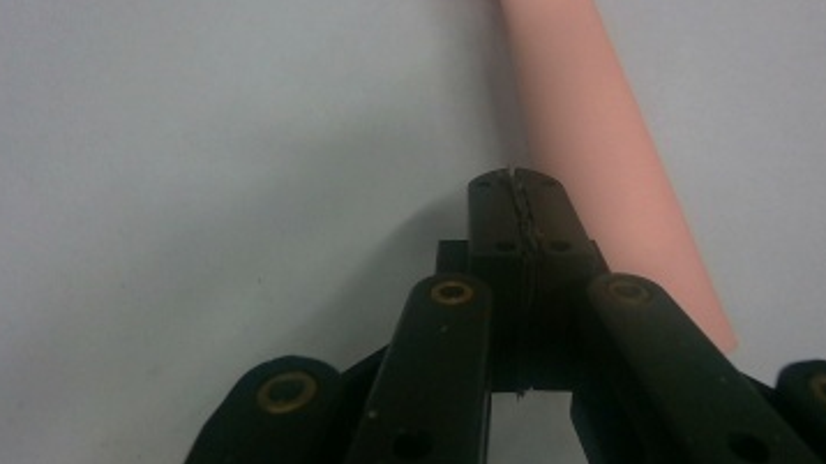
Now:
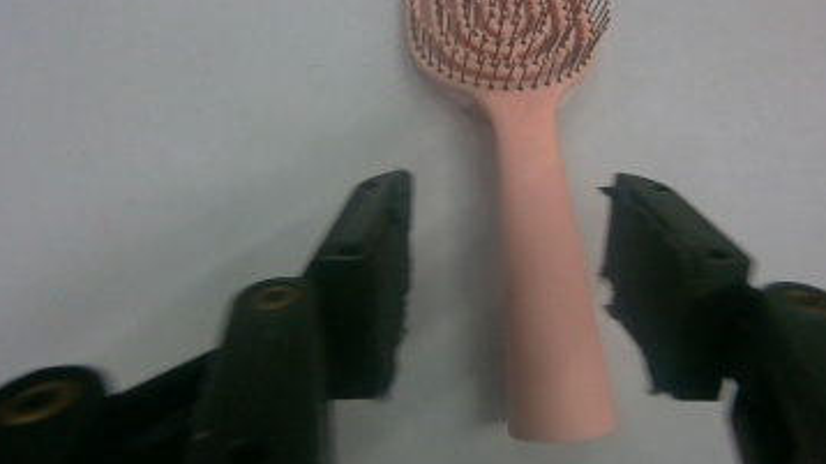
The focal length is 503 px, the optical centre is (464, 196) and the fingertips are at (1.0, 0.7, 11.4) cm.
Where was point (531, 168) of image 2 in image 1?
out of view
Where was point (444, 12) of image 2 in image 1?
out of view
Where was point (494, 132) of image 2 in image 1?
out of view
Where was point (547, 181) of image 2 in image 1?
[573, 8]
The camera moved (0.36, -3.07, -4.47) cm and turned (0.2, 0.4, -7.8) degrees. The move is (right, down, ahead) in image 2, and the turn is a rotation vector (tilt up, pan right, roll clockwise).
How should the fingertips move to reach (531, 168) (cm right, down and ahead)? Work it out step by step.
Match in image 1: out of view, so can't triangulate
Estimated depth ≈ 15.7 cm
Right of the camera = (x − centre x) × depth / focal length = (531 − 464) × 15.7 / 503 = 2.1 cm
Down from the camera = (y − centre y) × depth / focal length = (168 − 196) × 15.7 / 503 = -0.9 cm
Offset = (right, down, depth) − fingertips = (2.1, -0.9, 15.7) − (1.0, 0.7, 11.4) = (1.1, -1.6, 4.3) cm
Between the fingers? no
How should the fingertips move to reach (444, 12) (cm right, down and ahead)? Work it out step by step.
Match in image 1: out of view, so can't triangulate
Estimated depth ≈ 18.0 cm
Right of the camera = (x − centre x) × depth / focal length = (444 − 464) × 18.0 / 503 = -0.7 cm
Down from the camera = (y − centre y) × depth / focal length = (12 − 196) × 18.0 / 503 = -6.6 cm
Offset = (right, down, depth) − fingertips = (-0.7, -6.6, 18.0) − (1.0, 0.7, 11.4) = (-1.7, -7.3, 6.6) cm
Between the fingers? no
